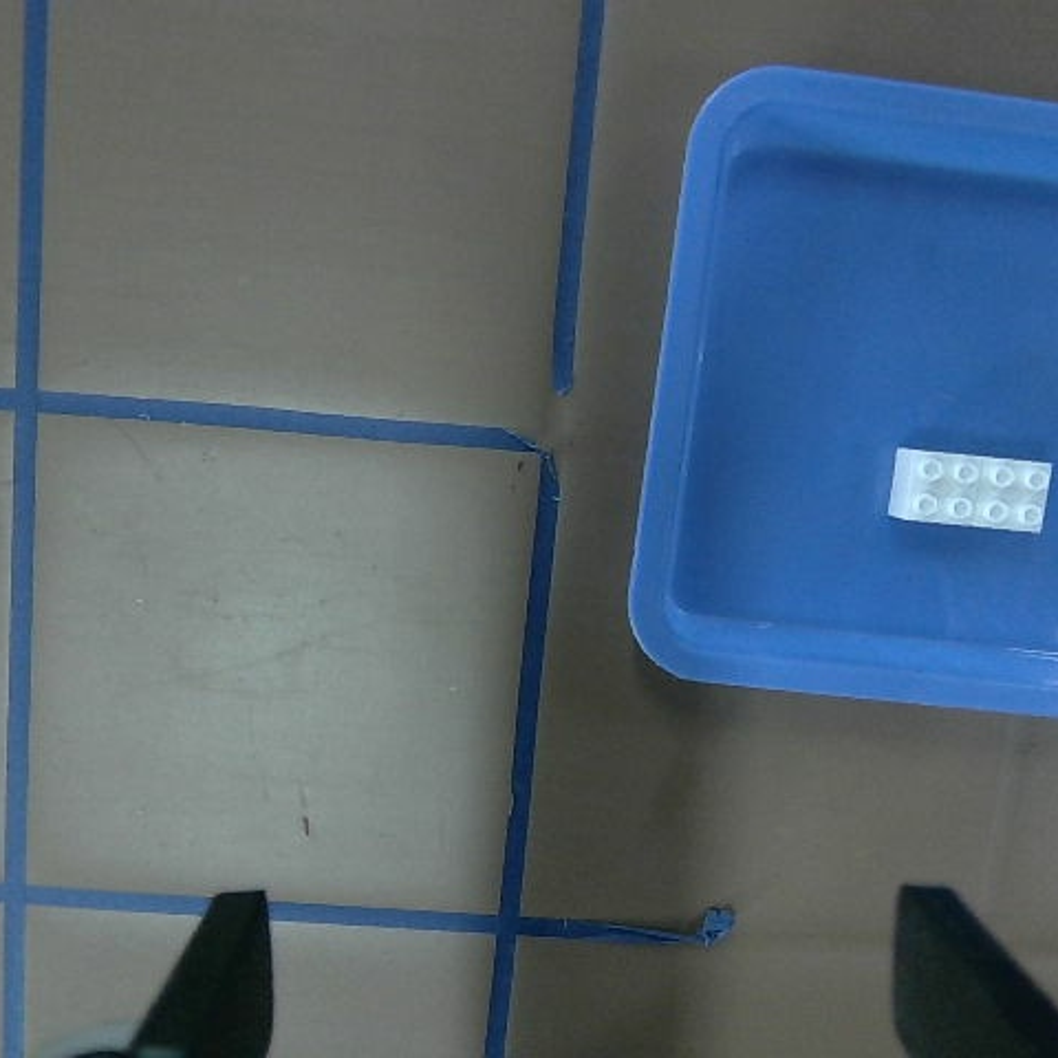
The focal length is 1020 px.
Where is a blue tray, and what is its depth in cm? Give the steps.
Position in the image: (915, 265)
Endpoints: (914, 700), (976, 92)
Span in the image = √((976 - 914)² + (700 - 92)²) = 611 px
True span ≈ 26.6 cm
Depth = focal length × true span / span in the image = 1020 × 26.6 / 611 = 44.4 cm
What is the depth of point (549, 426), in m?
0.477
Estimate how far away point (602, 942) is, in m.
0.514
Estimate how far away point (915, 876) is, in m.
0.514
